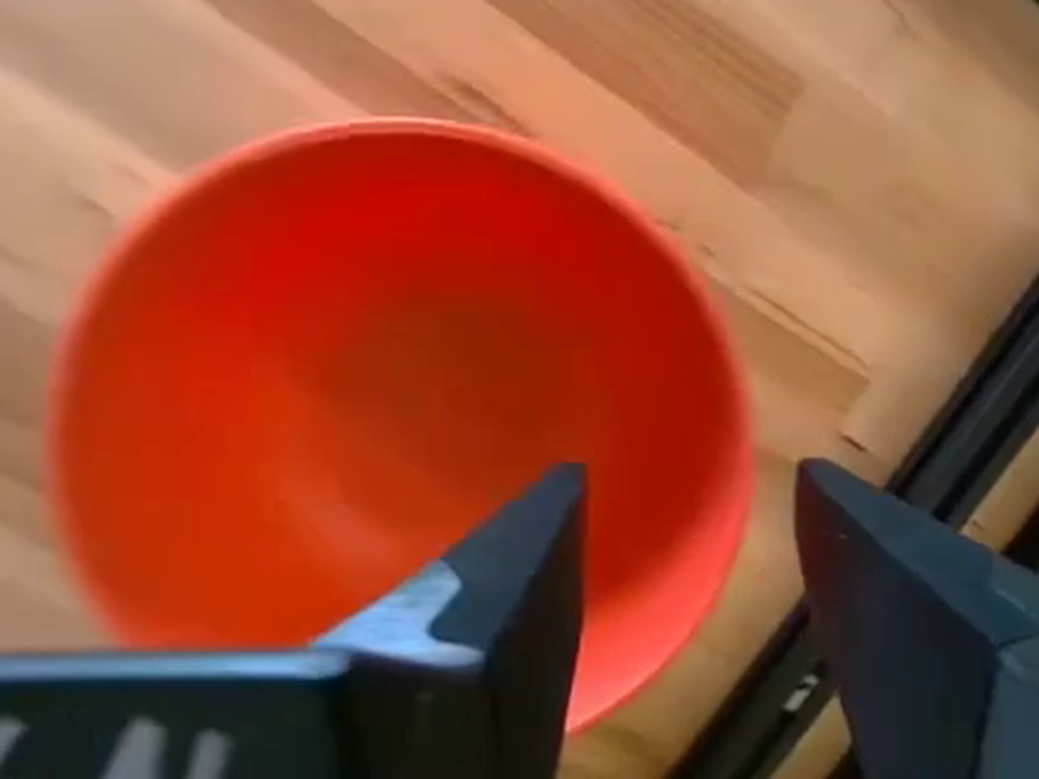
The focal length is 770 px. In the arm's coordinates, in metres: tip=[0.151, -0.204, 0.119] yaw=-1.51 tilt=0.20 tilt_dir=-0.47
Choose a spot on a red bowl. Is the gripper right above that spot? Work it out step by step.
Red bowl: pixel (395, 319)
Going straight down, the gripper lands at: (625, 357)
Gap right in the image ≈ -0.066 m
Gap up in the image ≈ 0.009 m
Image right, in the arm's axes = (cos(yaw), sin(yaw)) = (cos(-1.51), sin(-1.51)) = (0.061, -0.998)
Image up, in the arm's axes = (-sin(yaw), cos(yaw)) = (0.998, 0.061)
Move = gap right · image right + gap up · image up = -0.066 · (0.061, -0.998) + 0.009 · (0.998, 0.061) = (0.005, 0.066) m
Target = tip + move = (0.151, -0.204) + (0.005, 0.066) = (0.156, -0.138) m
Distance to move = √(0.005² + 0.066²) = 0.066 m
Lined up (within 0.02 m)? 0.066 ≥ 0.02, so no
